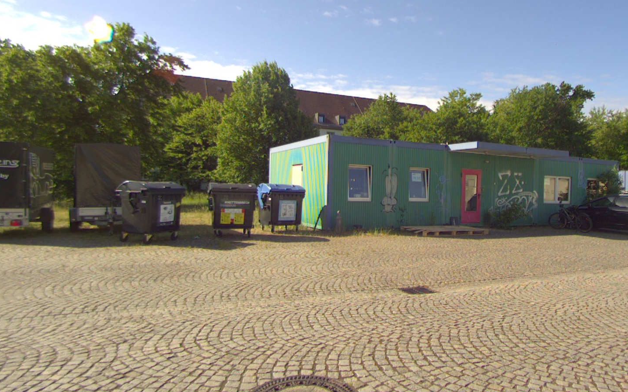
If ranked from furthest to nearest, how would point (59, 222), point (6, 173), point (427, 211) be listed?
point (427, 211), point (59, 222), point (6, 173)

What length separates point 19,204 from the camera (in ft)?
37.4

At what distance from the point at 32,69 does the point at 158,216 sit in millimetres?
27023

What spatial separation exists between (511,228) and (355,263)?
8.69 meters

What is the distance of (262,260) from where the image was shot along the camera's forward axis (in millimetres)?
8149

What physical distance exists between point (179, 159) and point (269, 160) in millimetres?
41504

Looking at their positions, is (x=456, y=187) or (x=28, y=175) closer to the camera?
(x=28, y=175)

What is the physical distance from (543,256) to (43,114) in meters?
28.4

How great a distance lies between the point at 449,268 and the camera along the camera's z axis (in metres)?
7.75

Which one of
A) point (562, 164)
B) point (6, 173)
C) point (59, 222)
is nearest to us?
point (6, 173)

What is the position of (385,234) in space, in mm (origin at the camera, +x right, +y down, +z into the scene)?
(2053, 1050, 12231)

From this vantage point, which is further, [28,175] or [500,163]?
[500,163]

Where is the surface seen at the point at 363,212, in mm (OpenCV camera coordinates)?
(1693, 535, 14440)

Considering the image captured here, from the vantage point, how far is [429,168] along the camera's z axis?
15.4m

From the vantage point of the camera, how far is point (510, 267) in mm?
8049

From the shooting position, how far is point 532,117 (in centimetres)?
4448

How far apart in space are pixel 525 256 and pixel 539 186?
10.2 m

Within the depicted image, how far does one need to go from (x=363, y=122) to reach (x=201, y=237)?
55.2 m

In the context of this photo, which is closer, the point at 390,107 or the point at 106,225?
the point at 106,225

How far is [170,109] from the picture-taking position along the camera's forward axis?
5576 centimetres

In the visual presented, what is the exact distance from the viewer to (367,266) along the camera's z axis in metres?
7.79

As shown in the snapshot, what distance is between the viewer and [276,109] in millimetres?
37555

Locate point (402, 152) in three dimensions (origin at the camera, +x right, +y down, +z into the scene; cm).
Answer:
(314, -148, 1490)
